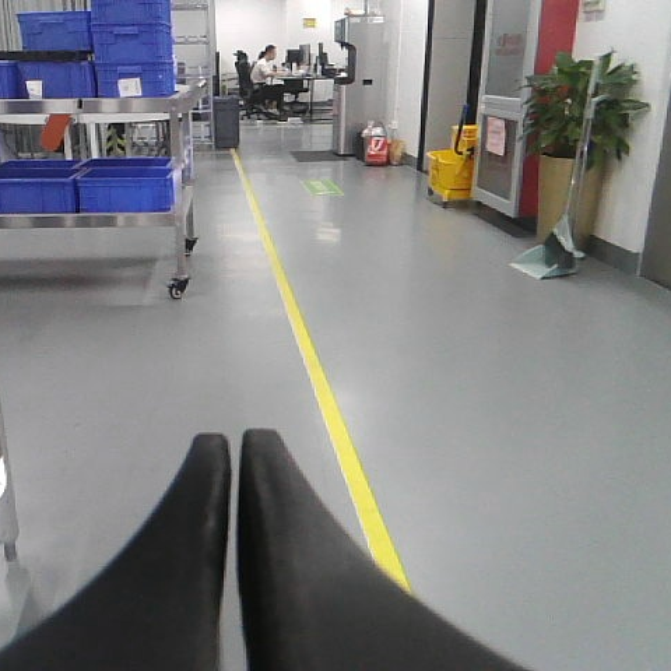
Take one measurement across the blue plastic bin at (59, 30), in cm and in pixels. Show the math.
Physical span ≈ 28.4 cm
Endpoints: (21, 30), (90, 30)
Span in the image = 90 − 21 = 69 px
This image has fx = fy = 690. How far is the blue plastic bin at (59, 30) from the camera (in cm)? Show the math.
Distance from the camera = focal length × physical span ÷ span in the image = 690 × 28.4 ÷ 69 = 284.0 cm
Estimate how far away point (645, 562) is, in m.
1.48
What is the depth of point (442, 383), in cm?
226.8
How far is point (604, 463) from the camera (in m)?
1.84
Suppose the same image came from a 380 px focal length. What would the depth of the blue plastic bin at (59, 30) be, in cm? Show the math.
Distance from the camera = focal length × physical span ÷ span in the image = 380 × 28.4 ÷ 69 = 156.4 cm
